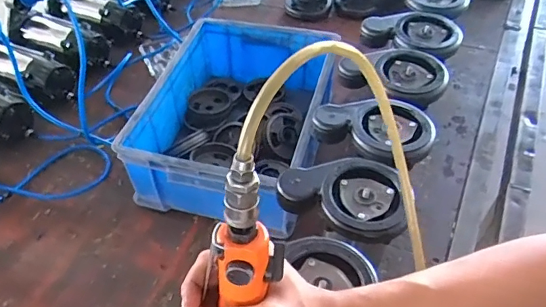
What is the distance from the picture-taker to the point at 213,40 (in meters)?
0.98

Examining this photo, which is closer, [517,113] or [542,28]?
[517,113]

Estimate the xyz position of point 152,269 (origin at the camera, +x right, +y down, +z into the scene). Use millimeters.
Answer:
(-192, 185, 719)

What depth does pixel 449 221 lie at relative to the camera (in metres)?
0.79

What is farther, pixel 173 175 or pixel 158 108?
pixel 158 108

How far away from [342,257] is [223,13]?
3.142 feet

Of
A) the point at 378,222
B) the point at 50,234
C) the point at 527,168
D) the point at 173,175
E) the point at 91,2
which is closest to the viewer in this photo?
the point at 378,222

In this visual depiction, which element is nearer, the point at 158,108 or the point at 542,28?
the point at 158,108

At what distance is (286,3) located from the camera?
4.101ft

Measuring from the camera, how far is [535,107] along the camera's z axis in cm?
98.3

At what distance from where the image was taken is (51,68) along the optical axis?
0.95 m

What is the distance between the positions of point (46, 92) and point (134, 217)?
14.62 inches

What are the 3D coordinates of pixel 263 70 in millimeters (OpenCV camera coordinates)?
(-21, -176, 984)

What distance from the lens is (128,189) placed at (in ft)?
2.71

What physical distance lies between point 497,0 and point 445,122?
498mm

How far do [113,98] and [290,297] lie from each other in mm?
820

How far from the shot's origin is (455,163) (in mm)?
879

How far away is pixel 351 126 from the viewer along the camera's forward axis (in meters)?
0.68

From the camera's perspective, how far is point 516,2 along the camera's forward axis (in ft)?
4.17

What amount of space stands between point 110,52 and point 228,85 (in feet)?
1.10

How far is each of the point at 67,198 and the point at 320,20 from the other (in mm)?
765

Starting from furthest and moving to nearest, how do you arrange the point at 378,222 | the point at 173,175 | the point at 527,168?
the point at 527,168, the point at 173,175, the point at 378,222

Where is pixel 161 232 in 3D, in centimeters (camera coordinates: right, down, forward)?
(-19.3, 13.7, 78.7)
